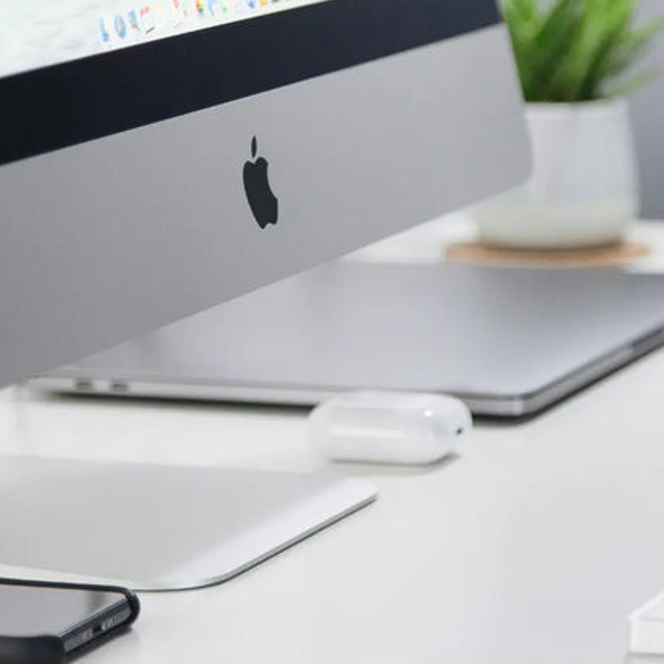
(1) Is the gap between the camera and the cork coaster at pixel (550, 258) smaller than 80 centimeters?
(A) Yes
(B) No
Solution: B
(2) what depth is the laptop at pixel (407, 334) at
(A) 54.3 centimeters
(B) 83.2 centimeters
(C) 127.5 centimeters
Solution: C
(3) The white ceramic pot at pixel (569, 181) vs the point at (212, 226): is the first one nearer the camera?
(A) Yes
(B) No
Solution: B
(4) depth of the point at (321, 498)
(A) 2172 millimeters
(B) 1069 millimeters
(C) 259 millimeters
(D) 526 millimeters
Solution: B
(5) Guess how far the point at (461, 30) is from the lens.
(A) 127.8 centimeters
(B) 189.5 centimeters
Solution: A
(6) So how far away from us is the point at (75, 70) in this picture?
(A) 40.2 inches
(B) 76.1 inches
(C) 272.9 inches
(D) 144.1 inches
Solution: A
